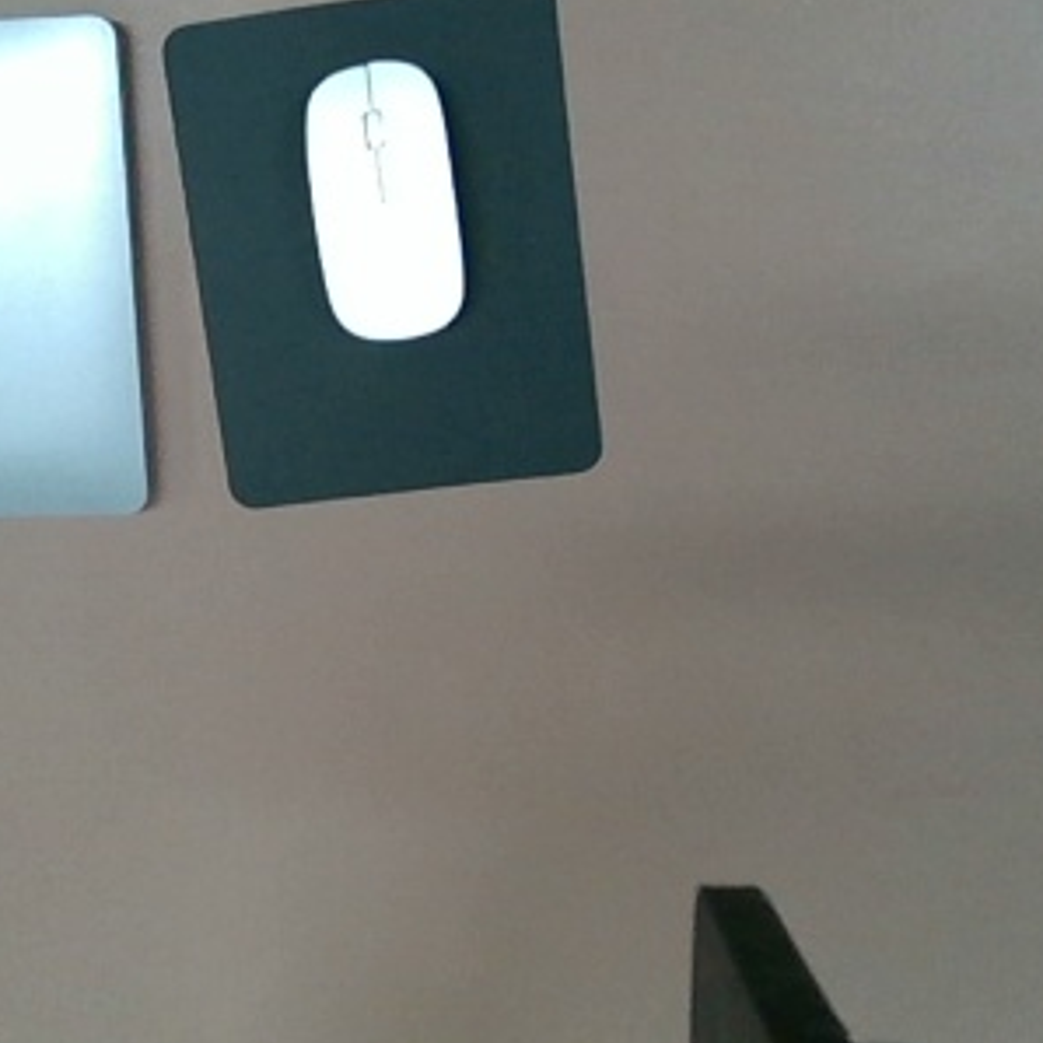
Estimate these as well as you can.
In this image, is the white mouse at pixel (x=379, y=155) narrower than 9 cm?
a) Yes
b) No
a

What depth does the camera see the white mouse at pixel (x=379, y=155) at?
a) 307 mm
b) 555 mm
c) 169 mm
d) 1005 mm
b

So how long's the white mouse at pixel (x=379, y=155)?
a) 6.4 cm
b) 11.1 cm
b

